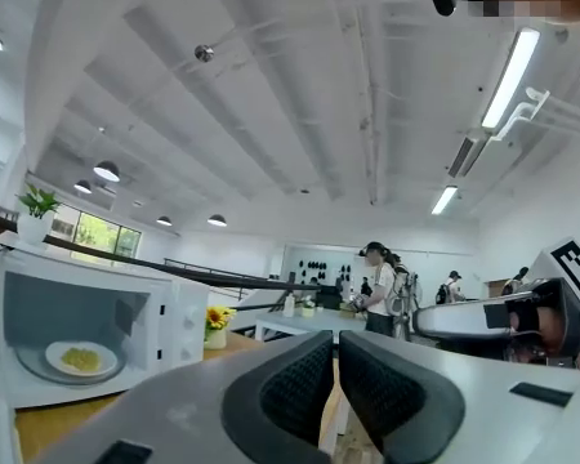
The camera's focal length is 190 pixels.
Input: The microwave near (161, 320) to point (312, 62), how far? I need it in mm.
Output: 2903 mm.
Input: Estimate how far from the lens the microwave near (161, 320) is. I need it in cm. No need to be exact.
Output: 38 cm.
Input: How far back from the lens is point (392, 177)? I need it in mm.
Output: 3697 mm.
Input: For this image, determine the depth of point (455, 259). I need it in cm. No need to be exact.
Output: 366 cm.
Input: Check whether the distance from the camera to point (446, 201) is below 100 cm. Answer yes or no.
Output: No.
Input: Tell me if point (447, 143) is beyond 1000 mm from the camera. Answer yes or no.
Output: Yes.
